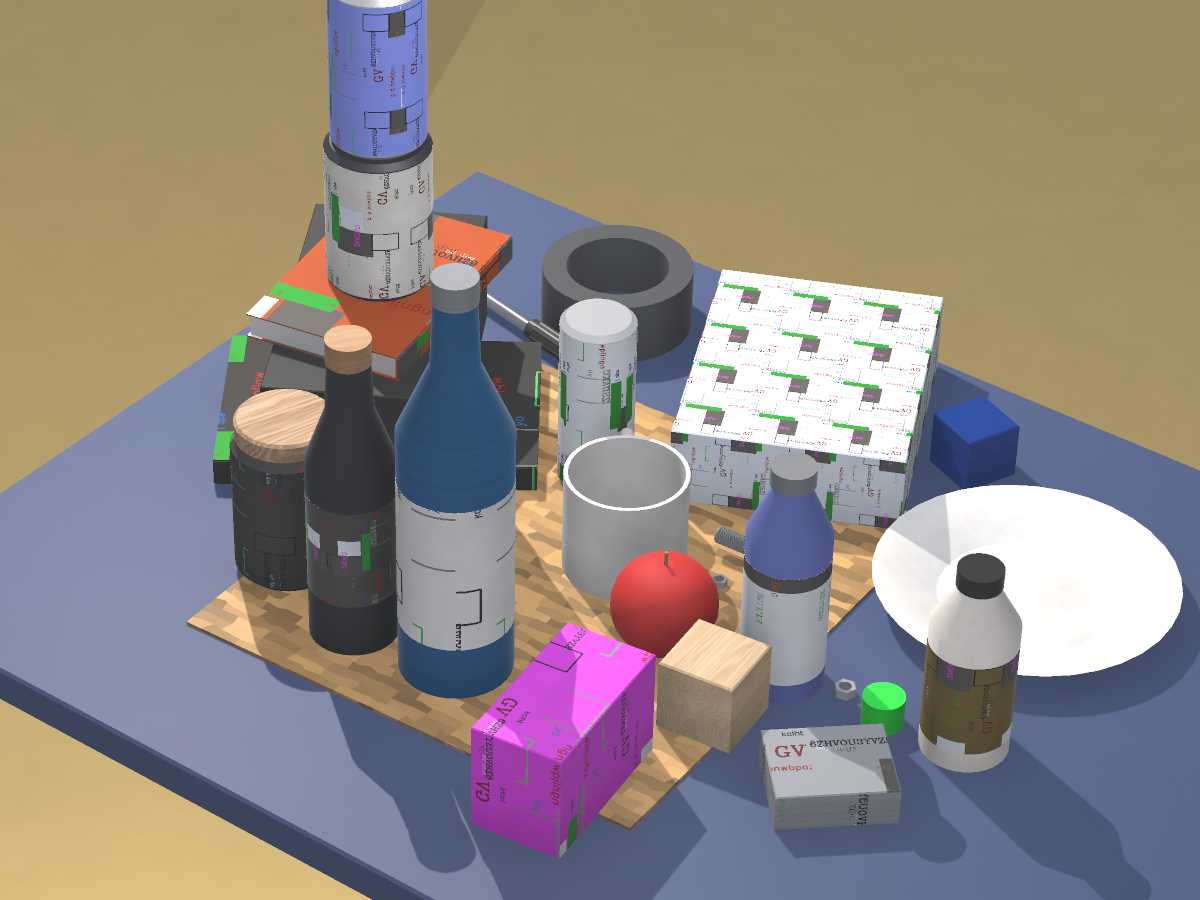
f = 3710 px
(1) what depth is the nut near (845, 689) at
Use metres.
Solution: about 2.41 metres
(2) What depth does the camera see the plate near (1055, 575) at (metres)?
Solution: about 2.51 metres
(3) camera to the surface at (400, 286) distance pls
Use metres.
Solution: about 2.53 metres
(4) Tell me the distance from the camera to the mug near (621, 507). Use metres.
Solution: about 2.53 metres
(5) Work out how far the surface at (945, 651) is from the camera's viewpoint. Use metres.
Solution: about 2.30 metres
